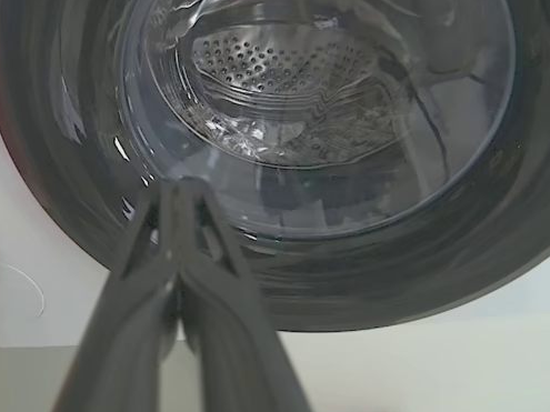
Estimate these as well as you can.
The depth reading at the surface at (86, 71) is four hundred forty-six millimetres.
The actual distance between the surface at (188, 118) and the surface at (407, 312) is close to two hundred eighty-three millimetres.
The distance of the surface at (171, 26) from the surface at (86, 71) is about eighty-five millimetres.
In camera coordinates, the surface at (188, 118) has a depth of five hundred twenty-three millimetres.
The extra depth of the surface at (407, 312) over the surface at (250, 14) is ninety-nine millimetres.
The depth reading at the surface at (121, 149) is four hundred ninety-nine millimetres.
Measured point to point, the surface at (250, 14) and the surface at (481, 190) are two hundred fifty-one millimetres apart.
